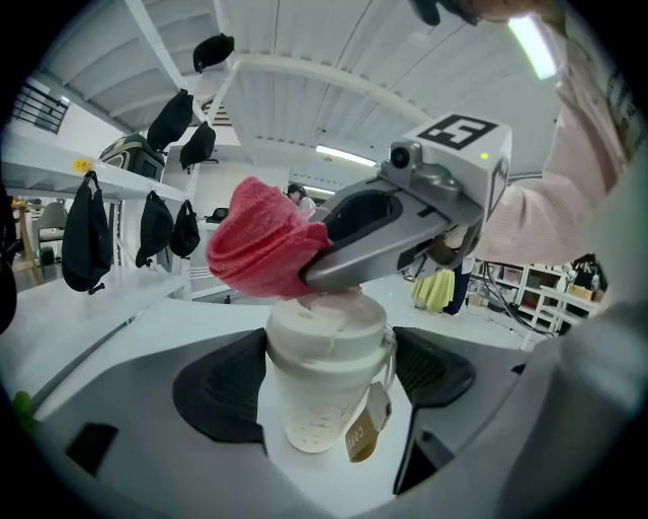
Is the distance from the camera to point (205, 317) greater than the distance to point (236, 200)? -> yes
Is the distance from the camera to point (448, 181) greater than the distance to the drink container at (322, 355)? -> yes
Is the distance from the camera to the bunched red cloth at (265, 253) greater than the distance to point (356, 120)? -> no
Is the distance from the camera to point (390, 260) greater than the distance to point (292, 142)? -> no
What's the depth of point (301, 345) in this frame in cm? -> 5 centimetres, roughly.
